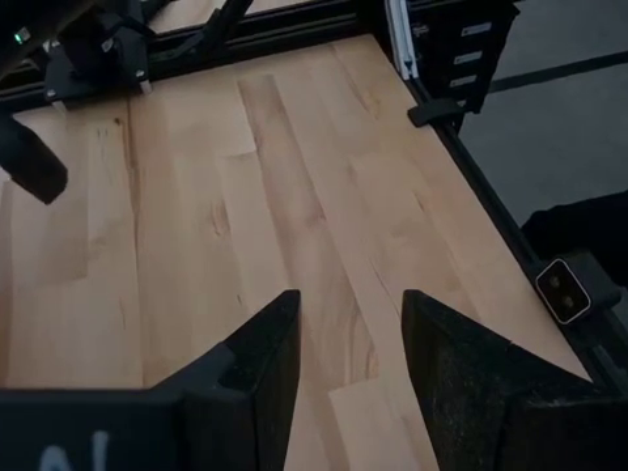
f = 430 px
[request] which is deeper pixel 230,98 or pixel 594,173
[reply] The more distant is pixel 594,173.
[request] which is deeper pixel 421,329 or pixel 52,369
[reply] The more distant is pixel 52,369.
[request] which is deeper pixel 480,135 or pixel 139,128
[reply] The more distant is pixel 480,135.
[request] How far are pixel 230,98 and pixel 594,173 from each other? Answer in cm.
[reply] That's roughly 145.7 centimeters.
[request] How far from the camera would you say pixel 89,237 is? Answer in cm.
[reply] About 41.9 centimeters.
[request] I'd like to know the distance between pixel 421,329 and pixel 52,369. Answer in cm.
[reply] Just about 36.1 centimeters.
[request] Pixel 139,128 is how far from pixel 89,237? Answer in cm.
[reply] About 15.3 centimeters, straight-line.
